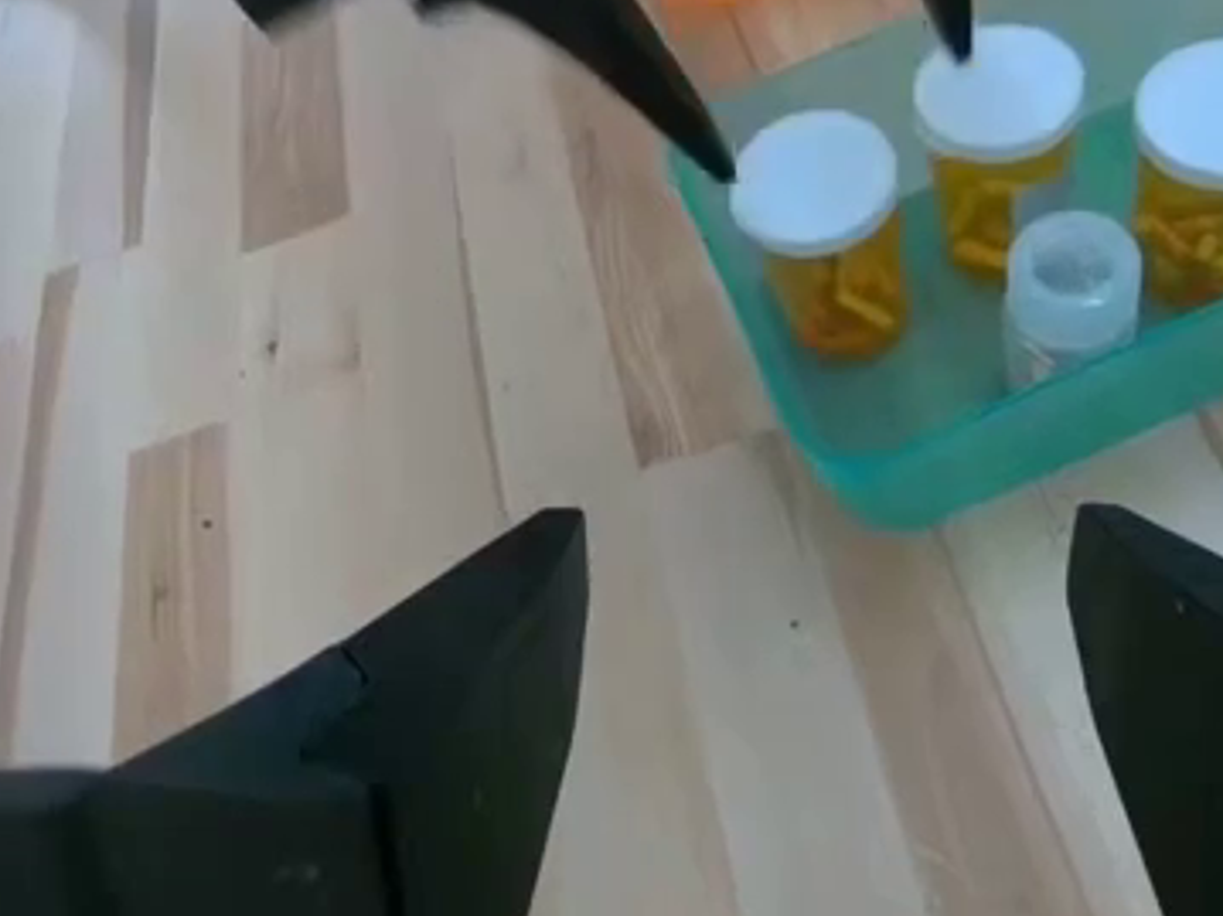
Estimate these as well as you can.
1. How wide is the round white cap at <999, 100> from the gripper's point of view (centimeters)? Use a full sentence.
Side to side, the width of the round white cap at <999, 100> is about 4.3 centimeters.
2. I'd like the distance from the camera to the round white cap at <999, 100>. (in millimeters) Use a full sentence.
The round white cap at <999, 100> lies at roughly 293 millimeters from the camera.
